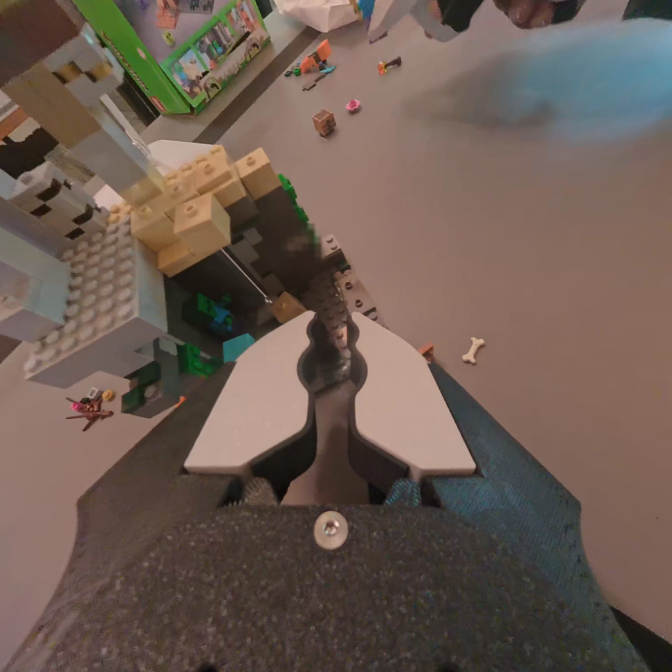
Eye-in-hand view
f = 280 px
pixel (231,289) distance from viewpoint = 17.3 centimeters
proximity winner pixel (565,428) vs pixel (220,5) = pixel (565,428)
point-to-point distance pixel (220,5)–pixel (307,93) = 20.4 centimeters
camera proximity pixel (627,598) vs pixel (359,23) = pixel (627,598)
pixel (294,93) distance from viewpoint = 34.5 centimeters
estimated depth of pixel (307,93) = 33.6 centimeters
